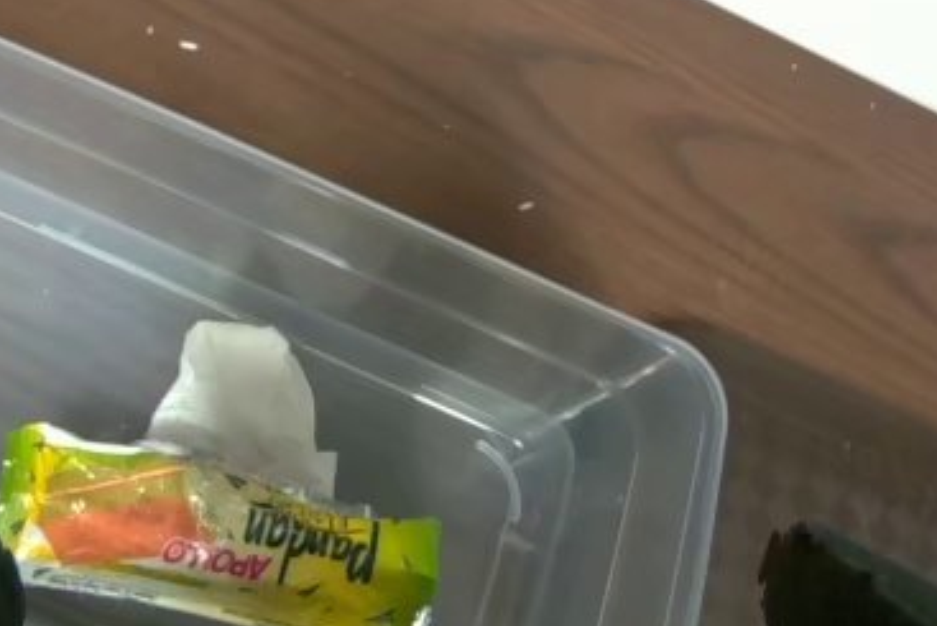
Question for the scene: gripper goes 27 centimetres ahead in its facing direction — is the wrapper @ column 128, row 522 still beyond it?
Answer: Nope.
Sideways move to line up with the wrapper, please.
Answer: Left by 7.7 centimetres.
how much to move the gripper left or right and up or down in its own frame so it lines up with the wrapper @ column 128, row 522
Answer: Left by 7.7 centimetres, down by 10.1 centimetres.
